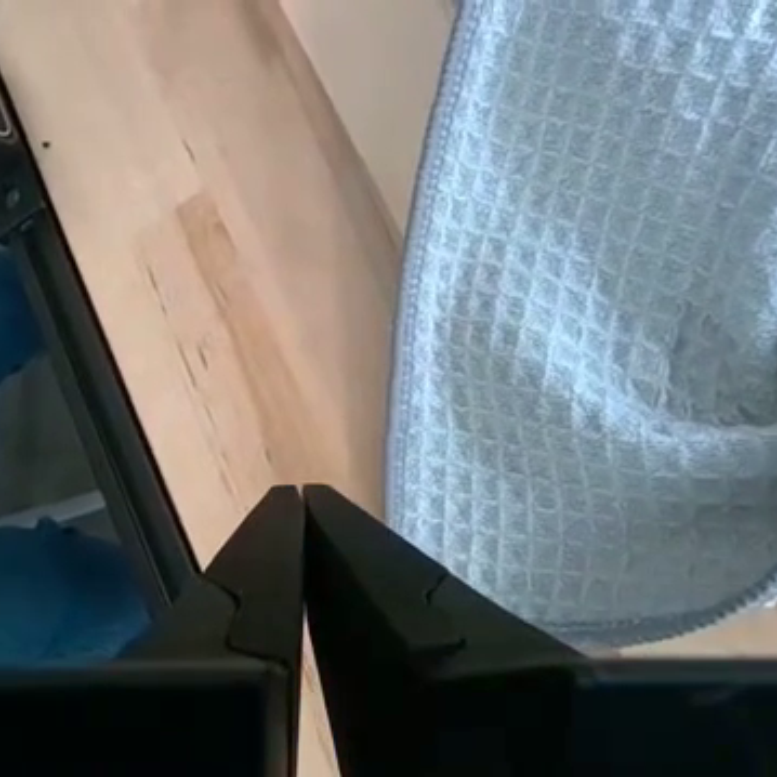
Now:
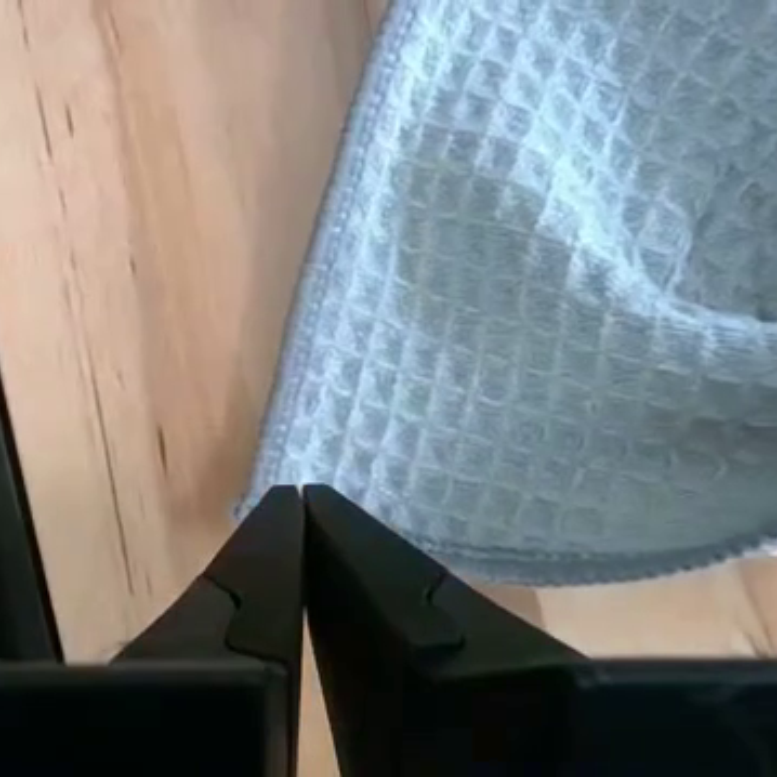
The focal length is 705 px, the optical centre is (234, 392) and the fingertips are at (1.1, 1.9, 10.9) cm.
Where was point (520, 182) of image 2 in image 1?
[524, 355]
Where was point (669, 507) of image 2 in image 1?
[698, 575]
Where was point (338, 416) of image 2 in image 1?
[435, 538]
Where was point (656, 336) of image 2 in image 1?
[646, 454]
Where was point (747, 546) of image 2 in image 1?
[752, 603]
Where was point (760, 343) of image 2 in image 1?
[722, 448]
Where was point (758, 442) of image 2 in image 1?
[754, 516]
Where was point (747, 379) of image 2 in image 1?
[723, 474]
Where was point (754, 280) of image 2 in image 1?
[728, 385]
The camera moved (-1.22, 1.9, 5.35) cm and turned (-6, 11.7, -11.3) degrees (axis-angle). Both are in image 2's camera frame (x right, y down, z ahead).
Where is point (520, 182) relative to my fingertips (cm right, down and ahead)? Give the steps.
Same point in image 1: (524, 355)
Lens distortion: small
Without the rotation = (524, 355) rotated by (6, -11.7, 11.3) degrees = (377, 326)
Disparity in y = 326 - 182 = 144 px
Pixels from centre = 326 - 392 = -66 px
Depth = (focal length × move down - pixels from centre × move ahead) / disparity = (705 × 1.9 - (-66) × 5.35) / 144 = (1339.5 - (-353.1)) / 144 = 1692.6 / 144 = 11.8 cm
Right of the camera = (x - centre x) × depth / focal length = (520 - 234) × 11.8 / 705 = 4.8 cm
Down from the camera = (y - centre y) × depth / focal length = (182 - 392) × 11.8 / 705 = -3.5 cm
From the fingertips = (right, down, depth) - fingertips = (4.8, -3.5, 11.8) - (1.1, 1.9, 10.9) = (3.7, -5.4, 0.9) cm
Would closing now pinch that exact spot? no
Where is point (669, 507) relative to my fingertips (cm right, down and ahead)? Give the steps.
Same point in image 1: (698, 575)
Lens distortion: small
Without the rotation = (698, 575) rotated by (6, -11.7, 11.3) degrees = (475, 548)
Disparity in x = 475 - 669 = -194 px
Pixels from centre = 475 - 234 = 241 px
Depth = (focal length × move right - pixels from centre × move ahead) / disparity = (705 × (-1.22) - 241 × 5.35) / (-194) = (-860.1 - 1289.35) / (-194) = -2149.45 / (-194) = 11.1 cm
Right of the camera = (x - centre x) × depth / focal length = (669 - 234) × 11.1 / 705 = 6.8 cm
Down from the camera = (y - centre y) × depth / focal length = (507 - 392) × 11.1 / 705 = 1.8 cm
From the fingertips = (right, down, depth) - fingertips = (6.8, 1.8, 11.1) - (1.1, 1.9, 10.9) = (5.7, -0.1, 0.2) cm
Would closing now pinch that exact spot? no
